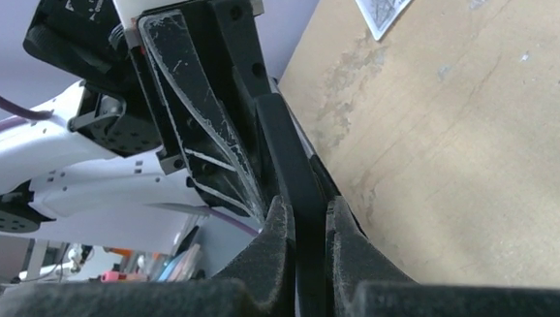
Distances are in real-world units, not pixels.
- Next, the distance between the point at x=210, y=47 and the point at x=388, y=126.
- 10.3 inches
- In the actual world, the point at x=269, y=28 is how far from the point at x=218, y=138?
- 21.3 inches
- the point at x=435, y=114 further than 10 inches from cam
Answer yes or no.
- Yes
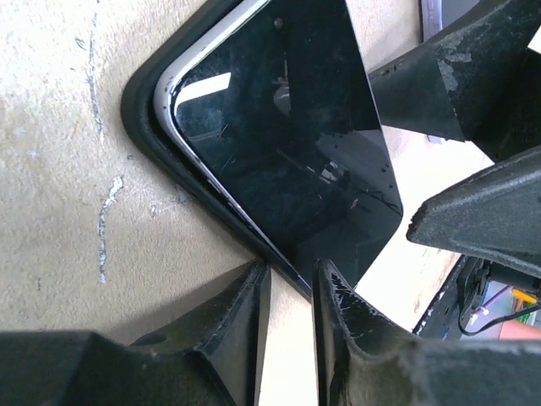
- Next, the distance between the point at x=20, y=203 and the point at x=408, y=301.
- 11.2 inches
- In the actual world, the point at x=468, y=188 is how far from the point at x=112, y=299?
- 4.1 inches
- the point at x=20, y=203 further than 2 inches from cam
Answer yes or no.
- Yes
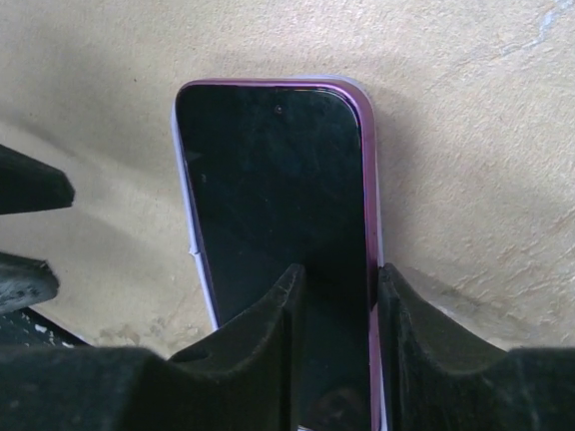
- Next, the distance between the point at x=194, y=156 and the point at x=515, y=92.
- 4.1 inches
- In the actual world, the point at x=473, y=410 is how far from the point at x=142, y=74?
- 6.7 inches
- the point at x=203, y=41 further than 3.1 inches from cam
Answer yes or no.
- Yes
